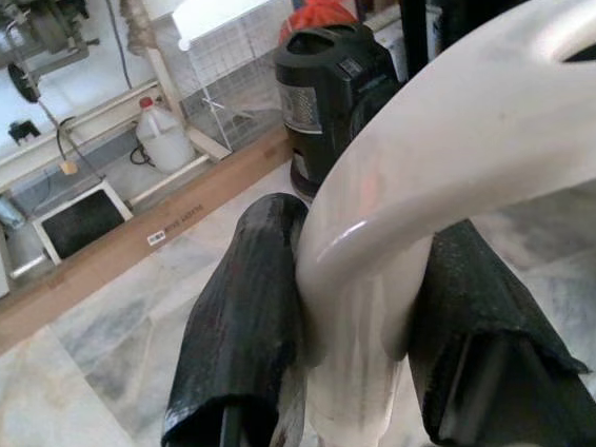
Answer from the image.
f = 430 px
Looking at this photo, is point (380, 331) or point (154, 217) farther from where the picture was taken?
Point (154, 217) is the farther one.
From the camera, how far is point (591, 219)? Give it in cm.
It's roughly 91.8cm from the lens.
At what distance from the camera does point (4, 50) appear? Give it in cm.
Maybe 108.0cm.
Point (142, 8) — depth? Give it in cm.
117.3cm.
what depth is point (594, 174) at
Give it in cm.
Looks like 6.4cm.
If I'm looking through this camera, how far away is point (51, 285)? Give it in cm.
Roughly 104.5cm.
